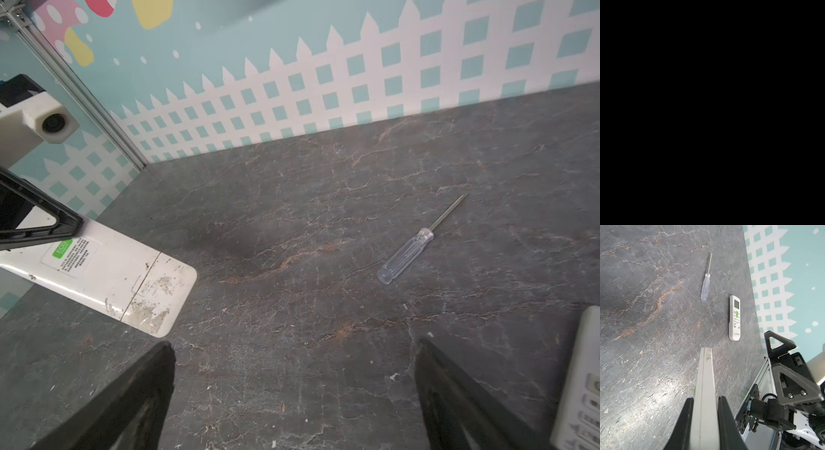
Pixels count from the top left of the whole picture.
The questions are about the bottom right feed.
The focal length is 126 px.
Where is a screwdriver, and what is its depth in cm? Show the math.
Pixel: (705, 287)
Opposite edges: (703, 301), (711, 253)
Size in the image = √((711 − 703)² + (301 − 253)²) = 49 px
Actual size ≈ 14.5 cm
Depth = focal length × actual size ÷ size in the image = 126 × 14.5 ÷ 49 = 37.3 cm
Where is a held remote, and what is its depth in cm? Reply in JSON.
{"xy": [705, 390], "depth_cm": 9.3}
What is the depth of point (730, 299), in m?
0.440
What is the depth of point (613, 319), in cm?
19.2
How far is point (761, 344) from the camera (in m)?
0.672
